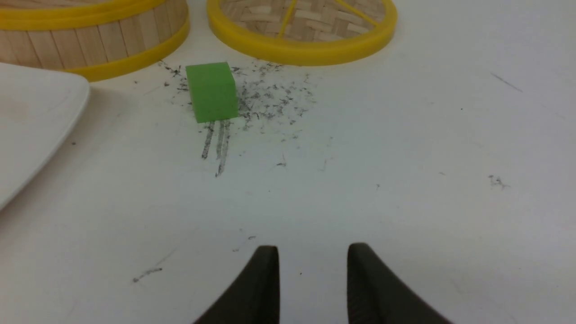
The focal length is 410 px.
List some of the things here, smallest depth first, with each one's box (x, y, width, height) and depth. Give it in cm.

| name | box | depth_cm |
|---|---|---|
| green cube | [186, 62, 52, 61] | 32.2 |
| white plate | [0, 63, 90, 146] | 33.1 |
| yellow woven basket | [0, 0, 189, 81] | 35.5 |
| yellow woven basket | [207, 0, 190, 66] | 42.1 |

